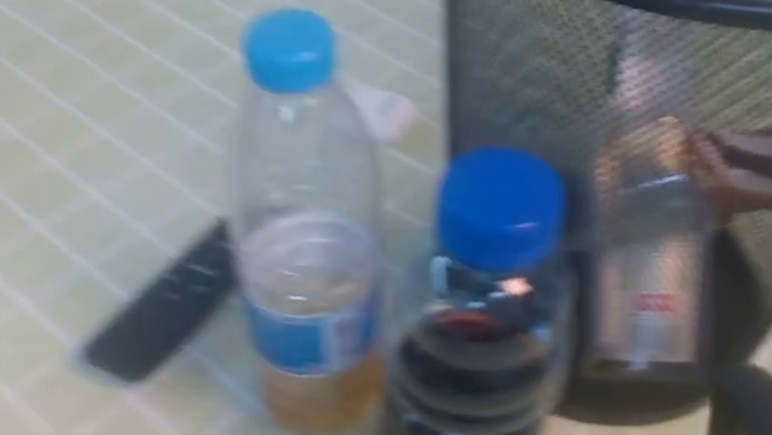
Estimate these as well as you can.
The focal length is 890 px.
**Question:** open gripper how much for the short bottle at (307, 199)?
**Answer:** 5.9 cm

